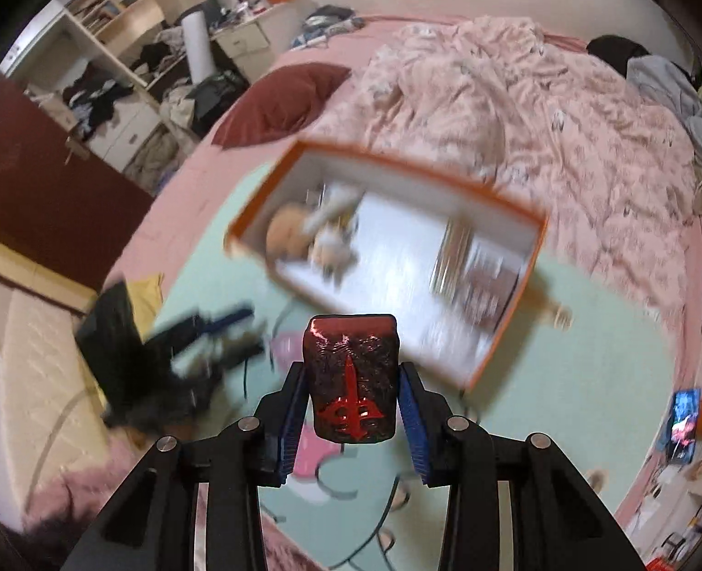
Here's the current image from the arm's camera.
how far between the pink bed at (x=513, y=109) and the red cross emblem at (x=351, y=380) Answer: Around 653 mm
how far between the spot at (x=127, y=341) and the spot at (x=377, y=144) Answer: Around 640 mm
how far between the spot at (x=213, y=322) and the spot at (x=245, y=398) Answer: Around 81 mm
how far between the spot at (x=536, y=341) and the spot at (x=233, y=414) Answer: Around 289 mm
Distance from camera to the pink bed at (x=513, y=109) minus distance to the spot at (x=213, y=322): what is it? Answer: Around 211 mm
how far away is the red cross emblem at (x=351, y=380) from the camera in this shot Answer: Around 106 mm
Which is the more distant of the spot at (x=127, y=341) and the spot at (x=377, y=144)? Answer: The spot at (x=377, y=144)
